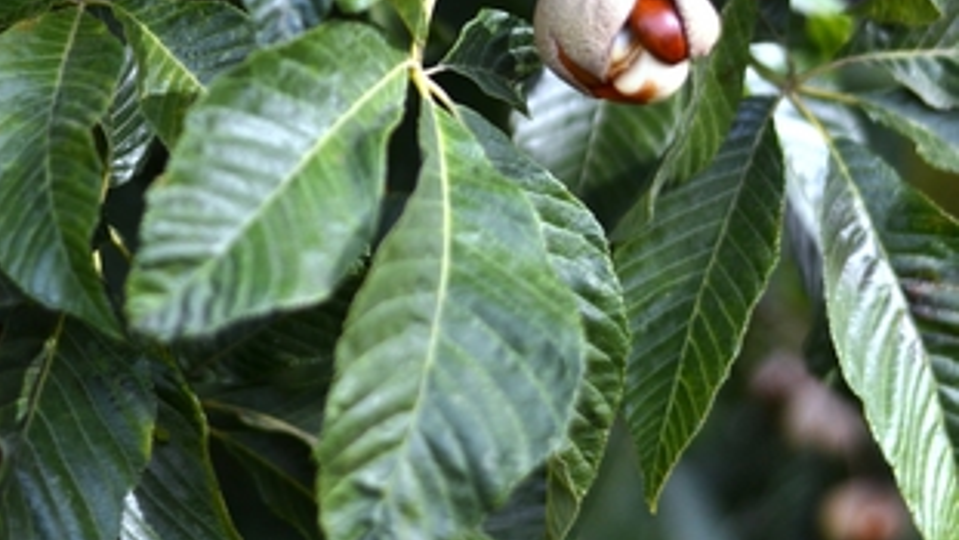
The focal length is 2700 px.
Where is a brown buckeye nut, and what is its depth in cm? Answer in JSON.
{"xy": [624, 26], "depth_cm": 62.0}
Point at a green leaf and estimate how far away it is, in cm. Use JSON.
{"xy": [442, 353], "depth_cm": 55.5}
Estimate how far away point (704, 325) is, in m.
0.69
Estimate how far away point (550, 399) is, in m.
0.56
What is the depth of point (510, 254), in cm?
57.8
